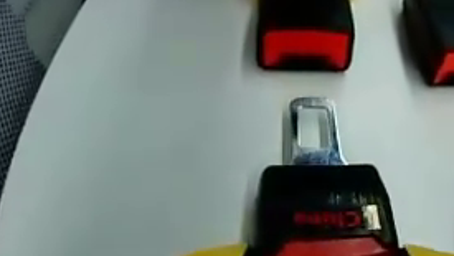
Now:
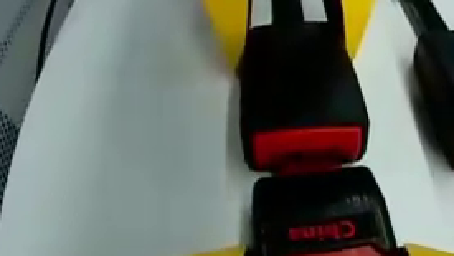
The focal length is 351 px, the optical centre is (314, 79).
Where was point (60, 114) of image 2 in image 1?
[103, 26]
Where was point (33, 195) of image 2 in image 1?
[69, 84]
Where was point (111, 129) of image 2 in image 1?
[147, 36]
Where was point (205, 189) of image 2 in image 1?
[221, 79]
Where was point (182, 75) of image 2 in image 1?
[211, 2]
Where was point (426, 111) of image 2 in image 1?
[409, 43]
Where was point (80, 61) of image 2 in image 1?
out of view
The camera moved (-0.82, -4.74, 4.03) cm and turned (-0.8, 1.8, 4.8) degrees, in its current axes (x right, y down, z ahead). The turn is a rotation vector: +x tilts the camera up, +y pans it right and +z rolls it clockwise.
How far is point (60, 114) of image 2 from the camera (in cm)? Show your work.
Same point in image 1: (103, 26)
Lens distortion: too large to triangulate
Depth by eye ≈ 16.4 cm
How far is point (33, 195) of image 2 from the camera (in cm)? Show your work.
Same point in image 1: (69, 84)
Lens distortion: too large to triangulate
Depth by eye ≈ 13.2 cm
